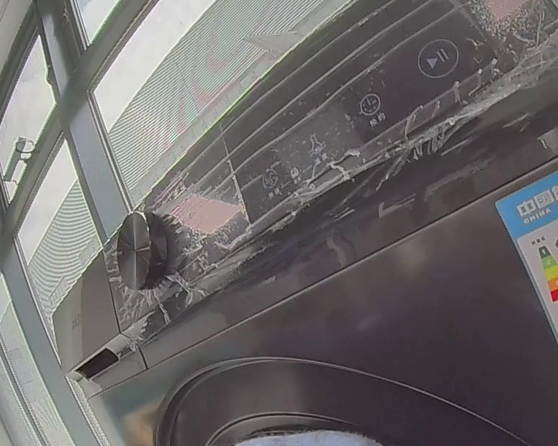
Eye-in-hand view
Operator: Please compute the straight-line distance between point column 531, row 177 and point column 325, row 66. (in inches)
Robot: Roughly 4.4 inches.
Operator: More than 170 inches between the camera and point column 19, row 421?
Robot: No.
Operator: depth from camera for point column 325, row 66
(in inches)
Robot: Roughly 7.3 inches.
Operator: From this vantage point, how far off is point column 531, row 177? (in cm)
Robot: Roughly 13.6 centimetres.
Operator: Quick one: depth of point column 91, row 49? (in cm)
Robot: Roughly 150.1 centimetres.
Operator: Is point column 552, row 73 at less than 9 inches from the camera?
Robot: Yes.
